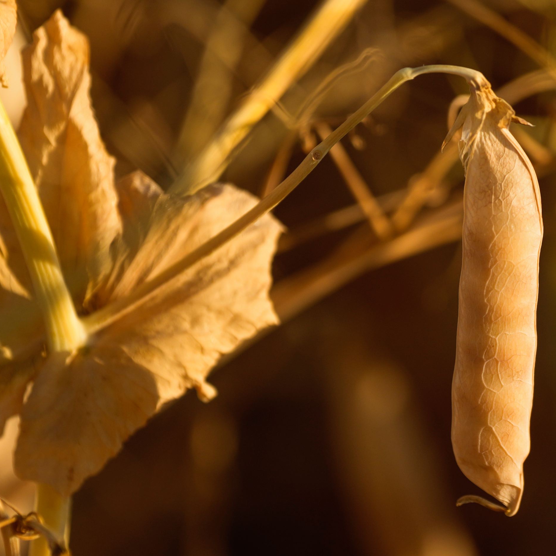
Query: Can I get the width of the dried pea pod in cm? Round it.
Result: 1 cm.
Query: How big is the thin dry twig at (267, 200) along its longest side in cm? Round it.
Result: 7 cm.
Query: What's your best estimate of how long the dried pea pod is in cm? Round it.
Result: 6 cm.
